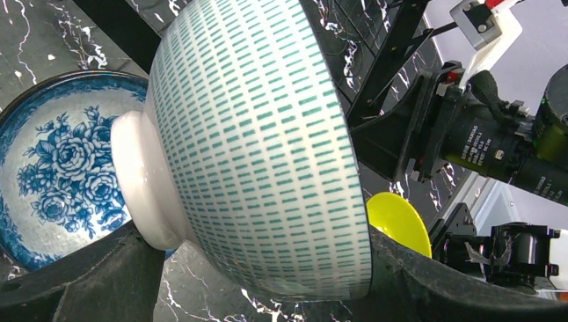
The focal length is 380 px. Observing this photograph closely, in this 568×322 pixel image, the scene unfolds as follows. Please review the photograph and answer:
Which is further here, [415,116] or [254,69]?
[415,116]

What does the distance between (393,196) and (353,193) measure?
35.2 cm

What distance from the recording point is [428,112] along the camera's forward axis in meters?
0.320

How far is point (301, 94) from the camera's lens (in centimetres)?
8.3

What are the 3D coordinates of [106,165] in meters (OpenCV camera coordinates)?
(-0.113, 0.003, 0.235)

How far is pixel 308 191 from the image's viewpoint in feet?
0.276

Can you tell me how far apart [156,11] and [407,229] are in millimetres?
342

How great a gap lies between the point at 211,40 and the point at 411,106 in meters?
0.270

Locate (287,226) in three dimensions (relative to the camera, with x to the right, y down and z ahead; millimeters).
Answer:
(1, 15, 87)

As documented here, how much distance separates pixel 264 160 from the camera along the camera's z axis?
0.276 feet

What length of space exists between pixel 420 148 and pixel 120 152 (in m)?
0.290

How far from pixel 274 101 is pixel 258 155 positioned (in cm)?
1.2

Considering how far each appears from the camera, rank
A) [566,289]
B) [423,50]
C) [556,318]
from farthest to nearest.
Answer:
[423,50]
[566,289]
[556,318]

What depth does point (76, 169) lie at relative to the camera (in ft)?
0.736

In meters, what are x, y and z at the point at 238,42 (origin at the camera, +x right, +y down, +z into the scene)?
(-0.011, -0.027, 0.089)

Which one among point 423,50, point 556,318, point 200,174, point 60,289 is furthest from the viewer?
point 423,50

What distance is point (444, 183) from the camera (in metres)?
0.637

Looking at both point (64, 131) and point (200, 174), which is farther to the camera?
point (64, 131)

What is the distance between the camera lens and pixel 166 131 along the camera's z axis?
0.096 meters

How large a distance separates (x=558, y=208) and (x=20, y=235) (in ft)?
2.929

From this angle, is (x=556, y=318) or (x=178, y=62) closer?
(x=556, y=318)

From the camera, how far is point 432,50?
0.666m

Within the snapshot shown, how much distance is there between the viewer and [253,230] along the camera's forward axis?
0.090 metres
